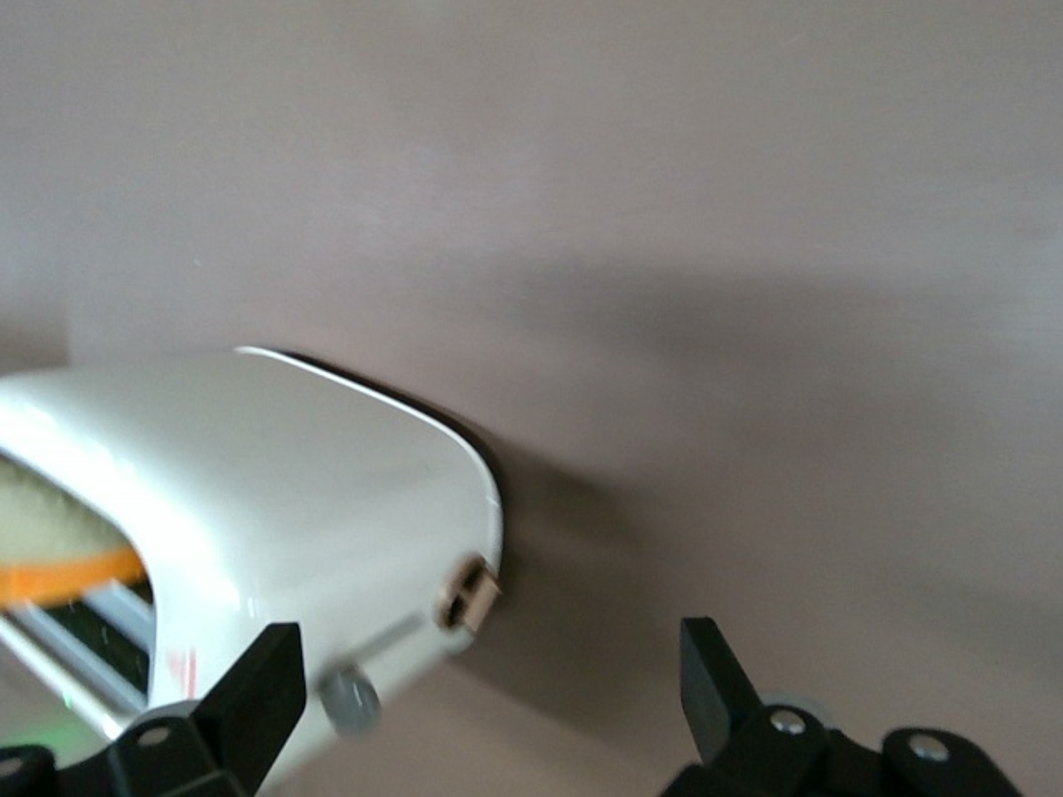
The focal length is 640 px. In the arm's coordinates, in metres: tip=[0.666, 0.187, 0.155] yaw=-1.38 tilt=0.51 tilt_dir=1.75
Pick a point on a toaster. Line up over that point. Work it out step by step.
Toaster: at (284, 480)
Where the gripper would land: (693, 472)
Error right in the image: about -0.128 m
Error up in the image: about 0.012 m
Image right, in the arm's axes = (cos(yaw), sin(yaw)) = (cos(-1.38), sin(-1.38)) = (0.190, -0.982)
Image up, in the arm's axes = (-sin(yaw), cos(yaw)) = (0.982, 0.190)
Move = error right * image right + error up * image up = -0.128 * (0.190, -0.982) + 0.012 * (0.982, 0.190) = (-0.013, 0.128) m
Goal = tip + move = (0.666, 0.187) + (-0.013, 0.128) = (0.653, 0.315) m
Distance to move = sqrt((-0.013)^2 + 0.128^2) = 0.129 m
Lined up before moving (within 0.02 m)? 0.129 >= 0.02, so no
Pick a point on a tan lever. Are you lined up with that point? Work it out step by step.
Tan lever: at (467, 593)
Where the gripper would land: (693, 472)
Error right in the image: about -0.098 m
Error up in the image: about -0.059 m
Image right, in the arm's axes = (cos(yaw), sin(yaw)) = (cos(-1.38), sin(-1.38)) = (0.190, -0.982)
Image up, in the arm's axes = (-sin(yaw), cos(yaw)) = (0.982, 0.190)
Move = error right * image right + error up * image up = -0.098 * (0.190, -0.982) + (-0.059) * (0.982, 0.190) = (-0.077, 0.085) m
Goal = tip + move = (0.666, 0.187) + (-0.077, 0.085) = (0.589, 0.272) m
Distance to move = sqrt((-0.077)^2 + 0.085^2) = 0.115 m
Lined up (within 0.02 m)? 0.115 >= 0.02, so no
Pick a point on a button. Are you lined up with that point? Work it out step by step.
Button: at (351, 699)
Where the gripper would land: (693, 472)
Error right in the image: about -0.084 m
Error up in the image: about -0.061 m
Image right, in the arm's axes = (cos(yaw), sin(yaw)) = (cos(-1.38), sin(-1.38)) = (0.190, -0.982)
Image up, in the arm's axes = (-sin(yaw), cos(yaw)) = (0.982, 0.190)
Move = error right * image right + error up * image up = -0.084 * (0.190, -0.982) + (-0.061) * (0.982, 0.190) = (-0.076, 0.071) m
Goal = tip + move = (0.666, 0.187) + (-0.076, 0.071) = (0.590, 0.258) m
Distance to move = sqrt((-0.076)^2 + 0.071^2) = 0.104 m
Lined up (within 0.02 m)? 0.104 >= 0.02, so no
